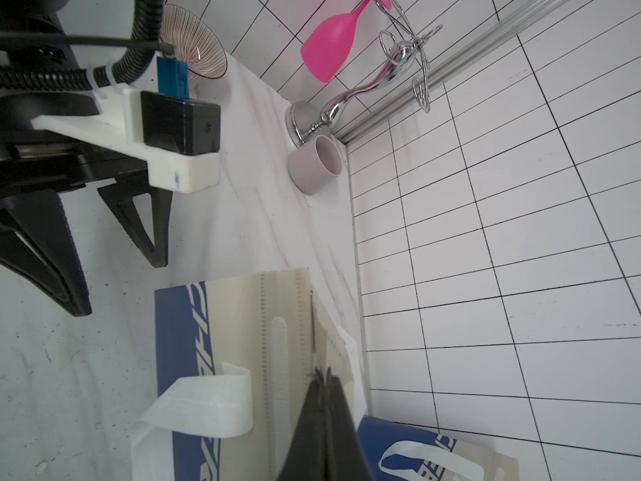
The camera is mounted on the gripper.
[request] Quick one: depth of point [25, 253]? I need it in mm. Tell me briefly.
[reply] Depth: 167 mm.
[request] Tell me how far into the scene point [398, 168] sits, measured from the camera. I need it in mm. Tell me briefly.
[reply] Estimated at 723 mm.
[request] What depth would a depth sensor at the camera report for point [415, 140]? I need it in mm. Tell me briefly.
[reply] The camera is 703 mm from point [415, 140].
